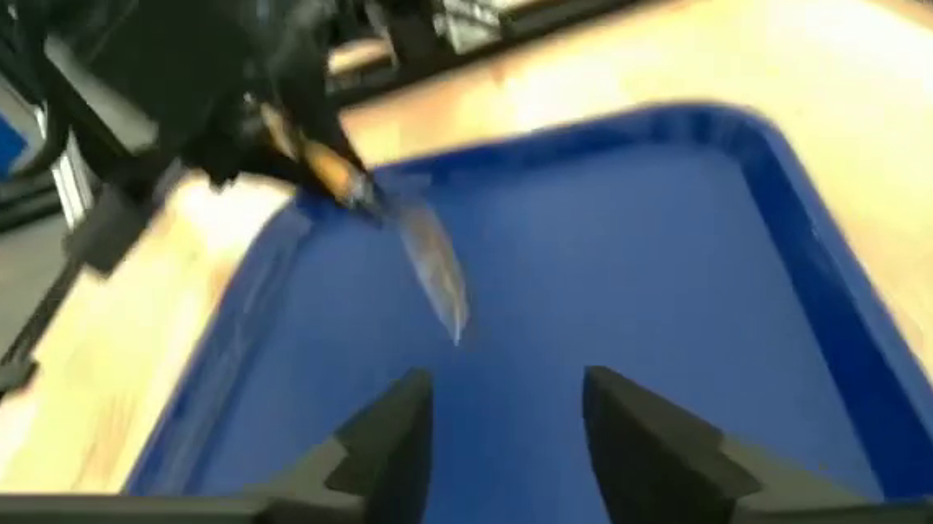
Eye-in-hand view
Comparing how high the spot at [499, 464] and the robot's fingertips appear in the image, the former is lower.
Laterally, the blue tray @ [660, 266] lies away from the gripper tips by 9.9 cm to the right.
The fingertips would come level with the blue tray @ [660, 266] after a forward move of 17.3 cm.
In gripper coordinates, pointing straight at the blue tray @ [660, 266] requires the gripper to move down.
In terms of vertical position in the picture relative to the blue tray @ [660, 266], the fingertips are further down.
